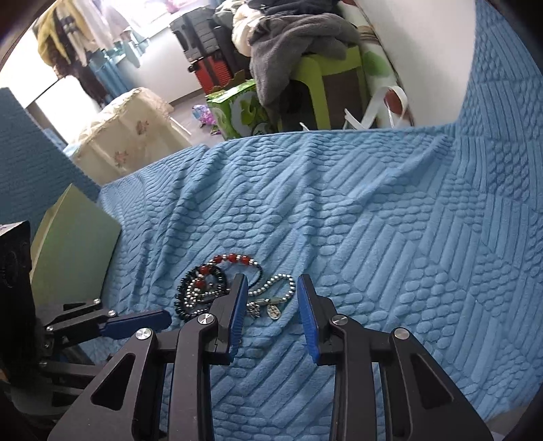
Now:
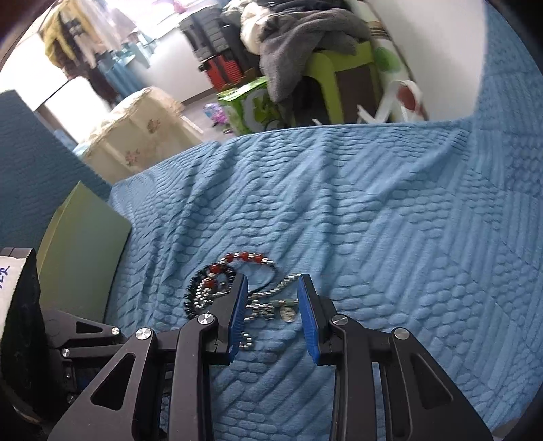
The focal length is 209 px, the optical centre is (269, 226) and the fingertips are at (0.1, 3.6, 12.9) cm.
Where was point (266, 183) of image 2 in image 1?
[252, 187]
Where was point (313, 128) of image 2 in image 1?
[298, 134]
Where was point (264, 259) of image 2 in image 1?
[251, 260]
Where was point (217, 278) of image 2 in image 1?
[206, 279]
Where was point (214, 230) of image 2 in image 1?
[203, 232]
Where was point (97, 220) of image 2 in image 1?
[87, 221]
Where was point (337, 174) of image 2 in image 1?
[320, 179]
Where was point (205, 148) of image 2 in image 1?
[194, 151]
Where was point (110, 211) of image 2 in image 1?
[100, 213]
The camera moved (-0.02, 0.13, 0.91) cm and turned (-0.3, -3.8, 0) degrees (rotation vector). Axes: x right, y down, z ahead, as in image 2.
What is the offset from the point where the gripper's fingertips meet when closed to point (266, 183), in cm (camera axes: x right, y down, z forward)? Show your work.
Match in image 1: (252, 187)
Lens distortion: small
With the camera's turn undone = (252, 187) rotated by (0.3, 3.8, 0) degrees = (266, 186)
Shift in y = 186 - 183 = 3 px, too small to triangulate
Depth by eye ~ 20.6 cm
Right of the camera ~ -0.3 cm
Down from the camera ~ -4.4 cm
From the fingertips = (right, down, depth) - fingertips = (-0.3, -4.4, 20.6) - (0.1, 3.6, 12.9) = (-0.4, -8.0, 7.7) cm
Would closing now pinch that exact spot? no
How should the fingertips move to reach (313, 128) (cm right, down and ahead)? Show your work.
Match in image 1: (298, 134)
Lens distortion: small
With the camera's turn undone = (298, 134) rotated by (0.3, 3.8, 0) degrees = (312, 132)
Shift in y = 132 - 128 = 4 px, too small to triangulate
Depth by eye ~ 22.9 cm
Right of the camera ~ 5.3 cm
Down from the camera ~ -11.9 cm
From the fingertips = (right, down, depth) - fingertips = (5.3, -11.9, 22.9) - (0.1, 3.6, 12.9) = (5.2, -15.5, 10.0) cm
Would closing now pinch that exact spot? no
